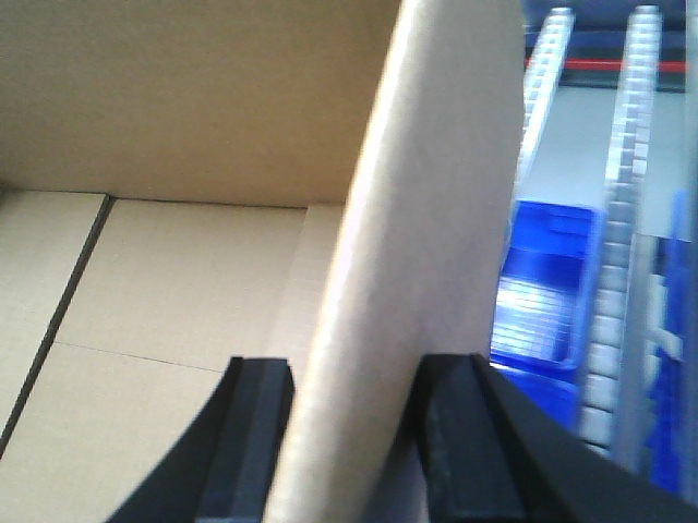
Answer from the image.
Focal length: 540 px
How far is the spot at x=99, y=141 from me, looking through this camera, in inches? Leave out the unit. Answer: 13.2
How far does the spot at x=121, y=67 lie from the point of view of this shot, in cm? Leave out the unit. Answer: 25.6
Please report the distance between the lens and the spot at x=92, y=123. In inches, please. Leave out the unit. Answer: 12.5
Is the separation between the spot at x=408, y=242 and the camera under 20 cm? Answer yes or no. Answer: Yes.
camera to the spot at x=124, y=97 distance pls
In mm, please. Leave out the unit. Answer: 282
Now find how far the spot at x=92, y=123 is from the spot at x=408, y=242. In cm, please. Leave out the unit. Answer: 27.7
